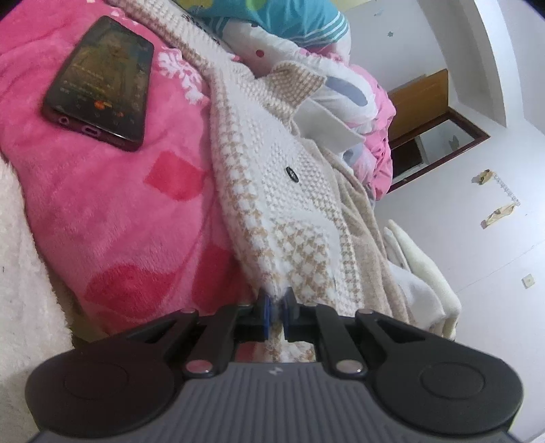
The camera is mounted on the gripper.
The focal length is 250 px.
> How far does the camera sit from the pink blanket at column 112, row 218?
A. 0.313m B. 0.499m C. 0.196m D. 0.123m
D
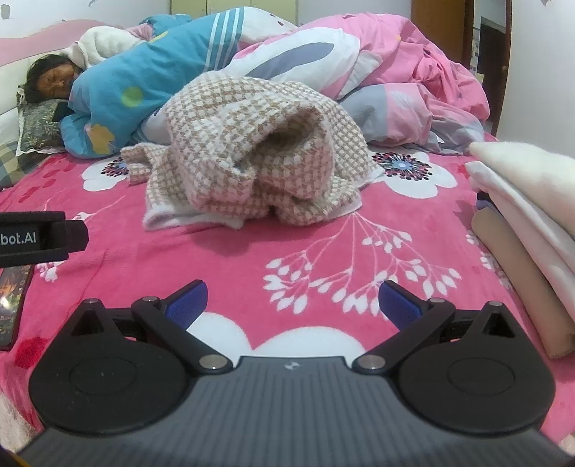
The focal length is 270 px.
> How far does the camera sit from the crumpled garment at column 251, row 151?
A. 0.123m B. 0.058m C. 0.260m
C
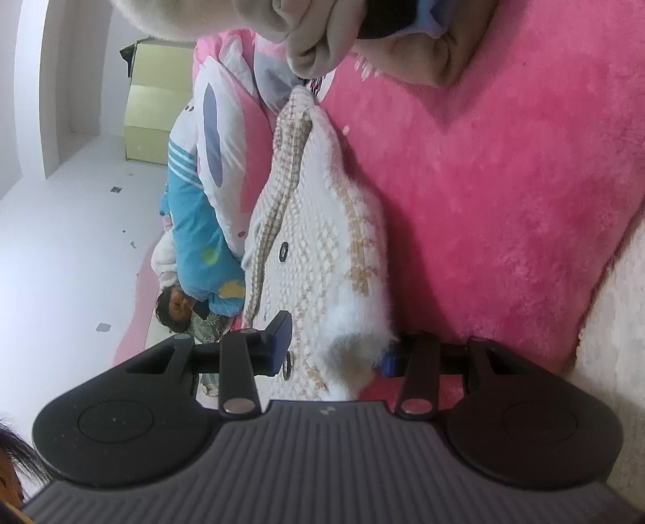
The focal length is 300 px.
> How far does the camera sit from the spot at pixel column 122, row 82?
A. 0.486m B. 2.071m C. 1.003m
B
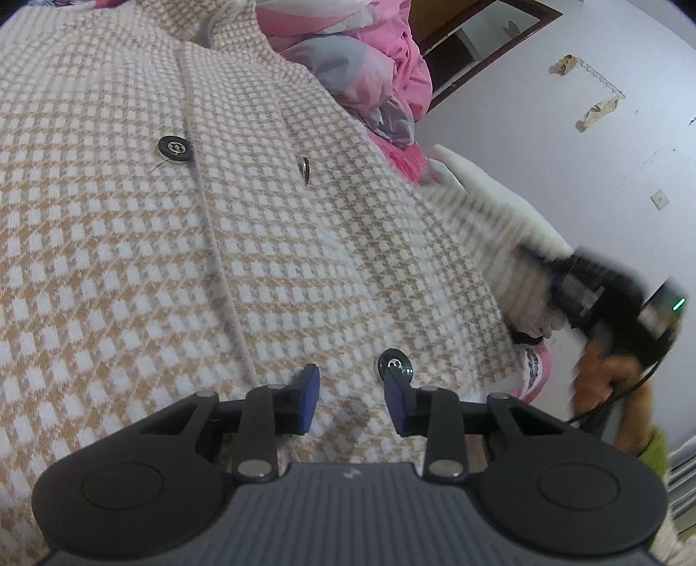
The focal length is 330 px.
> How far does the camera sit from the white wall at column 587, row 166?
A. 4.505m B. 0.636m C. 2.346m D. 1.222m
D
